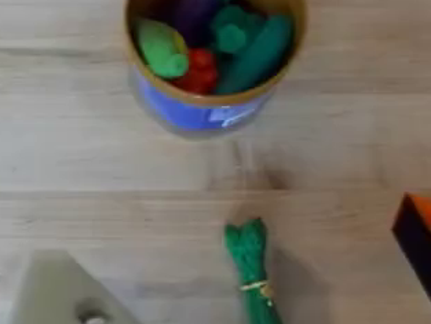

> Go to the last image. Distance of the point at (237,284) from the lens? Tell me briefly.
The depth is 41.9 centimeters.
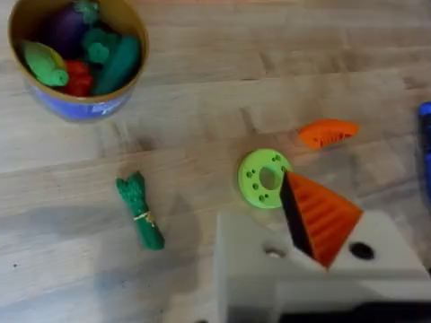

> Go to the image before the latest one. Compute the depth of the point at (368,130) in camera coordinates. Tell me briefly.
47.6 centimeters or so.
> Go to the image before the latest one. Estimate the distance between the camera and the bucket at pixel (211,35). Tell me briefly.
42.7 centimeters, roughly.
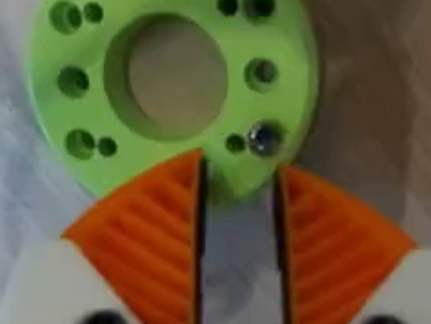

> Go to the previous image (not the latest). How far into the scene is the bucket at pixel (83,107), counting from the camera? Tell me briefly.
The depth is 34.7 centimeters.
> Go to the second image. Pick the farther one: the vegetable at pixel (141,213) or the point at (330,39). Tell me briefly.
It would be the point at (330,39).
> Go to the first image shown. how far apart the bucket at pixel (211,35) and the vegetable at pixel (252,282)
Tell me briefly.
About 20.6 centimeters.
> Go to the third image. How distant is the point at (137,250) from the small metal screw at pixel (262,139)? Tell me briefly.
Just about 5.5 centimeters.
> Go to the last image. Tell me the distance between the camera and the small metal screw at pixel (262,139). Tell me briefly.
Estimated at 18.9 centimeters.
